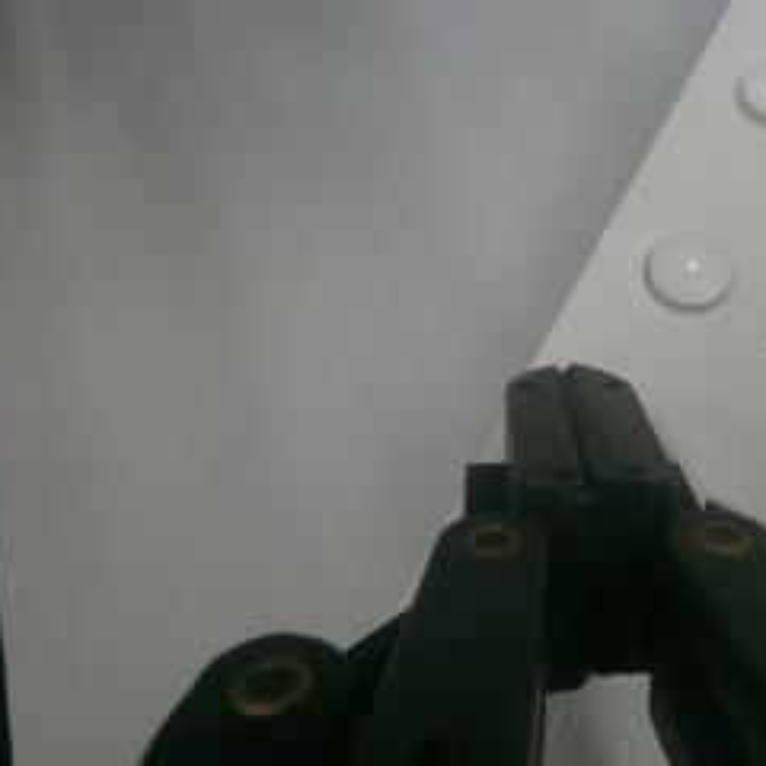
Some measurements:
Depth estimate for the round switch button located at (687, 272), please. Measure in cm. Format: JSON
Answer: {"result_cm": 12.1}
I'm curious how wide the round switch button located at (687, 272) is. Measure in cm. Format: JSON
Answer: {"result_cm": 1.5}
